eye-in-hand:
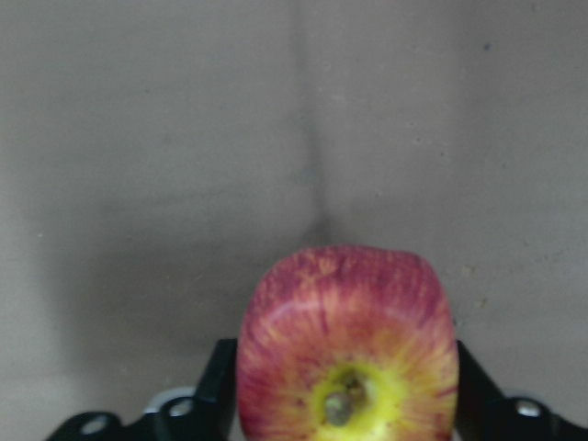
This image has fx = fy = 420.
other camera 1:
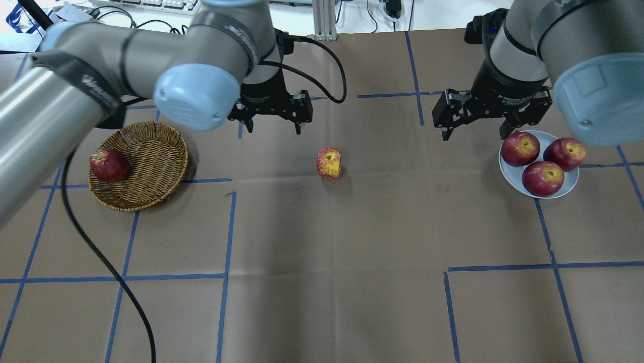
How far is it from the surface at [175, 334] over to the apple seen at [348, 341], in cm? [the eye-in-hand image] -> Somewhere around 12.1 cm.
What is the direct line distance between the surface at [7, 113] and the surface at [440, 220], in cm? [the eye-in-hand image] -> Approximately 20.2 cm.
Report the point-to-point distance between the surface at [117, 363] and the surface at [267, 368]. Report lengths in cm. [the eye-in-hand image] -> They're about 12.8 cm apart.
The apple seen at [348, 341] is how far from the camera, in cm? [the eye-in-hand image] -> 11.1 cm.
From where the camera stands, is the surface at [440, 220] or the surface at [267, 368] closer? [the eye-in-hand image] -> Should be the surface at [267, 368].
